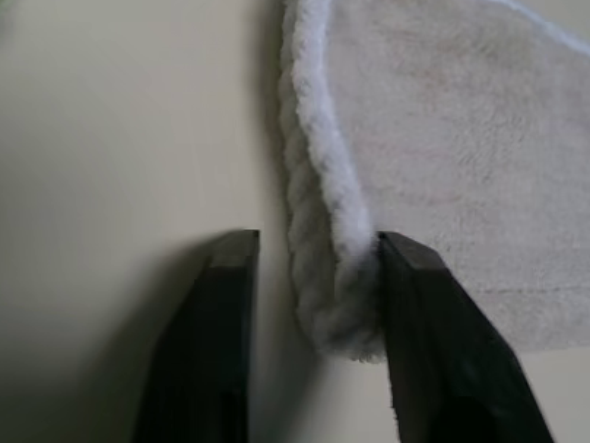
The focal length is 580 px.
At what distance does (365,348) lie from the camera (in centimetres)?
12.5

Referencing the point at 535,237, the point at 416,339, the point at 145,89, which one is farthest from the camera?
the point at 535,237

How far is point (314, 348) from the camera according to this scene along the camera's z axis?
12.9cm

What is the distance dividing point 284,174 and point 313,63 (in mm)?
26

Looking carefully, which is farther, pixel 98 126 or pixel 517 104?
pixel 517 104

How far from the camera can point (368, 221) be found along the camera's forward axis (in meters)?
0.122

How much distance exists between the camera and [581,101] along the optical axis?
22.1 cm

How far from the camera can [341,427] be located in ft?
0.435

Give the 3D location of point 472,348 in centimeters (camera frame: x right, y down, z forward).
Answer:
(2.5, 1.8, 8.5)

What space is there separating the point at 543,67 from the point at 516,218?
0.207 feet

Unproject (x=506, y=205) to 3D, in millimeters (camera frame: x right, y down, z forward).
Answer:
(60, -5, 167)

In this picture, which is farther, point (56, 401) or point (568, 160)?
point (568, 160)

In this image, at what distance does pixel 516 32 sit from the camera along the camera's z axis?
0.187 meters

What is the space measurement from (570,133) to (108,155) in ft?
0.523

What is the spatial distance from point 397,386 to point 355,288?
23 mm

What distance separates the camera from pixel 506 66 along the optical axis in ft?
0.602

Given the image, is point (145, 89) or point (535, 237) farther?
point (535, 237)

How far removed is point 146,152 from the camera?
4.86 inches

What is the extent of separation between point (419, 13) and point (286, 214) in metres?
0.074

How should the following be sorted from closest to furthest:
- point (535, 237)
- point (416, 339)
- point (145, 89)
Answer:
point (416, 339)
point (145, 89)
point (535, 237)

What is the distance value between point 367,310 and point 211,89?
0.204 ft

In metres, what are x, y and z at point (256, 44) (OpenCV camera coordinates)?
(-0.010, -0.046, 0.147)

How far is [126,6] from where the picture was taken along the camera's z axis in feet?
0.421
